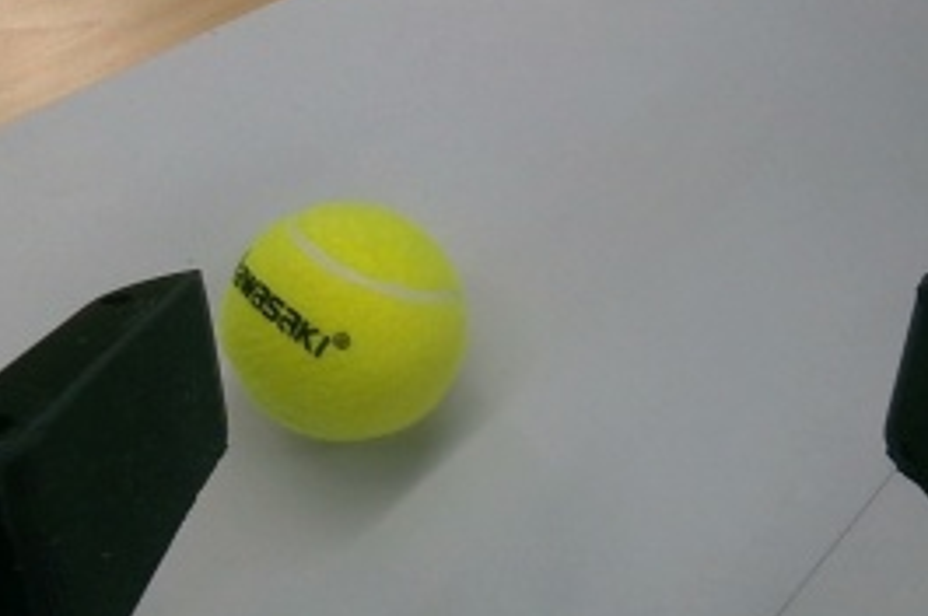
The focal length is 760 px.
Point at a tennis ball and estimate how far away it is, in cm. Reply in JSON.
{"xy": [344, 306], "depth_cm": 18.3}
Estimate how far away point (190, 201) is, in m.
0.260
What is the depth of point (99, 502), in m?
0.071
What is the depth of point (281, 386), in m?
0.189
